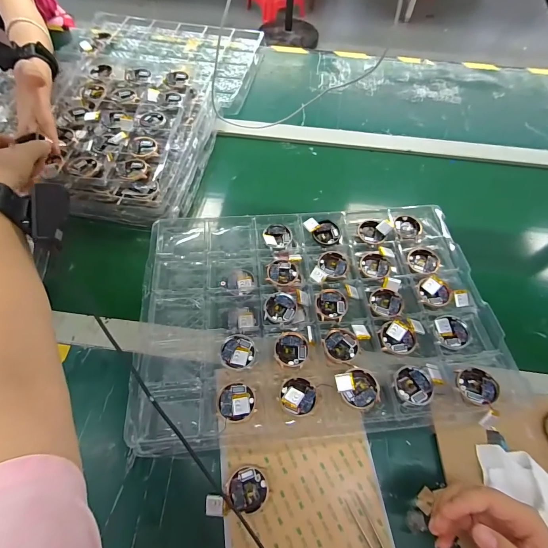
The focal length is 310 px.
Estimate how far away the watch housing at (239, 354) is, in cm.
38.6
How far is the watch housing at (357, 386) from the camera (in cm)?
36.0
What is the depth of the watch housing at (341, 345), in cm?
39.0
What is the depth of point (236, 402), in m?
0.35
